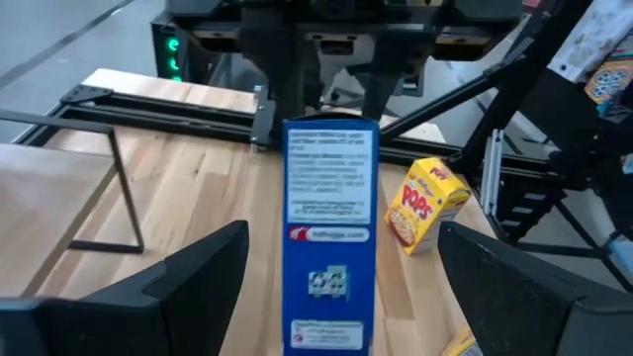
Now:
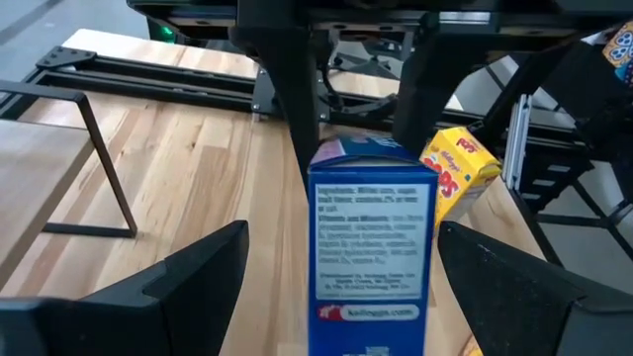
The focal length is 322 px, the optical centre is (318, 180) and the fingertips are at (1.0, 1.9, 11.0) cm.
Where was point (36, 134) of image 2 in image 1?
[67, 160]
